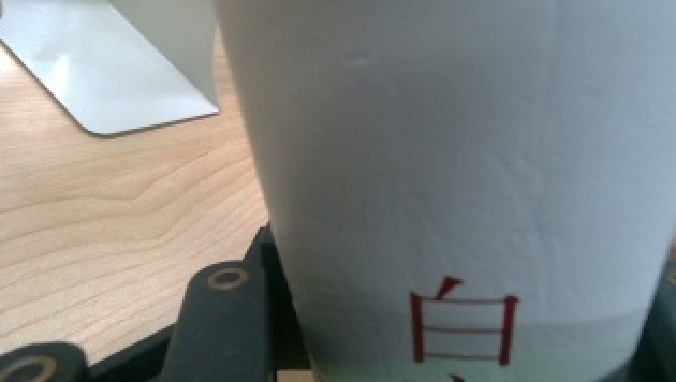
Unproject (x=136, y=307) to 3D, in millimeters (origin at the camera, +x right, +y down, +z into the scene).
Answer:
(-82, 48, 200)

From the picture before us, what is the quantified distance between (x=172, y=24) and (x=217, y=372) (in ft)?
0.979

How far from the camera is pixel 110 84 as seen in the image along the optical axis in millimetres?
281

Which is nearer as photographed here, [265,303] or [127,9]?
[265,303]

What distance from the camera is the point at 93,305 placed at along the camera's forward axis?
0.192 meters

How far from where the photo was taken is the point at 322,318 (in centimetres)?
6.7

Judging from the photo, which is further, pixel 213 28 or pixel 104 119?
pixel 213 28

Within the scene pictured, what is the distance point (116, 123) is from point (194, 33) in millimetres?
81

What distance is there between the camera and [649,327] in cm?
6.4

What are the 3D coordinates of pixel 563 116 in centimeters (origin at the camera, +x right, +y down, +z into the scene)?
(2.1, -0.7, 4.2)

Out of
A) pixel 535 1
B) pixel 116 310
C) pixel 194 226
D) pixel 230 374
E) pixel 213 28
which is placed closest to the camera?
pixel 535 1

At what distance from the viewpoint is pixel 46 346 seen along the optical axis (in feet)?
0.222

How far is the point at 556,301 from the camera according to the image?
5.5 centimetres

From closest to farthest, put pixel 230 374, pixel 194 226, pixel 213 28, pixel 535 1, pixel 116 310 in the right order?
pixel 535 1 < pixel 230 374 < pixel 116 310 < pixel 194 226 < pixel 213 28

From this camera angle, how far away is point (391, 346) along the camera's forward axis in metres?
0.063

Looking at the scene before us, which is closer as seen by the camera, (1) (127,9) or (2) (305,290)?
(2) (305,290)

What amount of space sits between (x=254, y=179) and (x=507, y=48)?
0.848ft

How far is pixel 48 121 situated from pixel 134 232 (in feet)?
0.253

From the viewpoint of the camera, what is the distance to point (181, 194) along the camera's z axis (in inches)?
9.95

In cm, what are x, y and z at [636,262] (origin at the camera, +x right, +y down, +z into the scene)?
(3.6, 0.9, 5.4)

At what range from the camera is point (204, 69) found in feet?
1.013

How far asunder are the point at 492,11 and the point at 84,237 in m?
0.214

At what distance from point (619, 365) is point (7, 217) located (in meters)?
0.221
